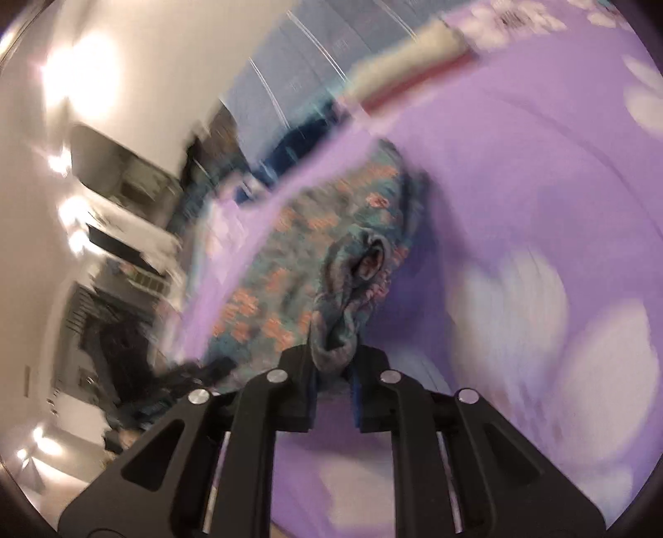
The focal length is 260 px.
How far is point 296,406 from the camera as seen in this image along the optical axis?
75mm

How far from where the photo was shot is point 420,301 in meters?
0.18

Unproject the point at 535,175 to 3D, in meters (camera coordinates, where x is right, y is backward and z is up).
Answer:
(0.142, -0.127, 0.061)

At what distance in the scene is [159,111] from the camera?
1284mm

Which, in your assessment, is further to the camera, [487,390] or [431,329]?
[431,329]

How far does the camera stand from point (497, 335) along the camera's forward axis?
4.92 inches

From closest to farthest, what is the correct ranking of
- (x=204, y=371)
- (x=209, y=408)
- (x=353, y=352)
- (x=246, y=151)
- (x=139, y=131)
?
(x=209, y=408) < (x=353, y=352) < (x=204, y=371) < (x=246, y=151) < (x=139, y=131)

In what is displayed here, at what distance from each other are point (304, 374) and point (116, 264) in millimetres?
5097

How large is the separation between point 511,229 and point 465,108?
0.492 ft

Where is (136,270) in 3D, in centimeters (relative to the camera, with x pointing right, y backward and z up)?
(-357.9, -363.7, -13.8)

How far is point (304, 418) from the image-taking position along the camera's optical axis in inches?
2.82

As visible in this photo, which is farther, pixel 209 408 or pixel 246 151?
pixel 246 151

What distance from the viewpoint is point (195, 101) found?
48.07 inches

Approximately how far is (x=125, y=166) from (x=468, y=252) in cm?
499.4

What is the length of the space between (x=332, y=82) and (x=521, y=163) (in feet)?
2.92

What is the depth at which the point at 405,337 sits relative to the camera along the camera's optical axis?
0.17 meters

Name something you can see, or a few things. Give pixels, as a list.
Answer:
- garment (289, 269)

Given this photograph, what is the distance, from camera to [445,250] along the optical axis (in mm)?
177
